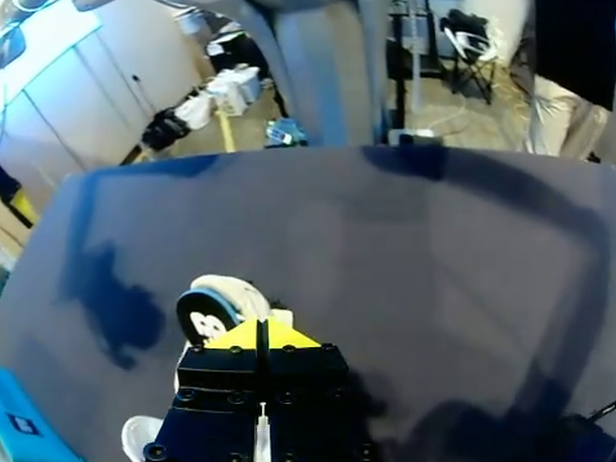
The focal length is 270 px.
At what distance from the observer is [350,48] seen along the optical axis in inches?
22.32

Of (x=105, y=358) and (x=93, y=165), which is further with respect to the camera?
(x=93, y=165)

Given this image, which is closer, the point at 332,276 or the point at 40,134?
the point at 332,276

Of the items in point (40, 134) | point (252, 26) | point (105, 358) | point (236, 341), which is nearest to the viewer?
point (236, 341)

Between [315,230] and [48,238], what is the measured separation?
744mm

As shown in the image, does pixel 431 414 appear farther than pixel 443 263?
No

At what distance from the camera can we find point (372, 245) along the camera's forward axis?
0.350 m

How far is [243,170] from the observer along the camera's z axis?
1.572 feet

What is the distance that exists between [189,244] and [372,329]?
301 millimetres

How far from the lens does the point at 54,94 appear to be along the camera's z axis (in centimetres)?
113.9

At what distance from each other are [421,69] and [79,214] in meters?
2.491

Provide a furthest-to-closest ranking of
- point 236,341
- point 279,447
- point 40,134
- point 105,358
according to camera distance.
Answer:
point 40,134 → point 105,358 → point 236,341 → point 279,447

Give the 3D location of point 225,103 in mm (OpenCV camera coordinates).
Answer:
(-663, -1062, 2022)

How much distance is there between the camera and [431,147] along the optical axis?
1.399ft

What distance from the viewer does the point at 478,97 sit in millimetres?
1686

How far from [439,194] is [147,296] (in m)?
0.469

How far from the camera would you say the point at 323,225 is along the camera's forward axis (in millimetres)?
382

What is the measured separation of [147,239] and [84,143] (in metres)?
1.937

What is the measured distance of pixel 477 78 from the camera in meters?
1.581

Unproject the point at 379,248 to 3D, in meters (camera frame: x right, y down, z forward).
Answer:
(0.092, 0.023, 0.346)

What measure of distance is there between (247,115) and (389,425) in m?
2.266

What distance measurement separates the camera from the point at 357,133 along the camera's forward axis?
783 mm

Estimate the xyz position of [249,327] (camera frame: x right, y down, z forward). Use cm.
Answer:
(-2.0, 3.6, 9.4)
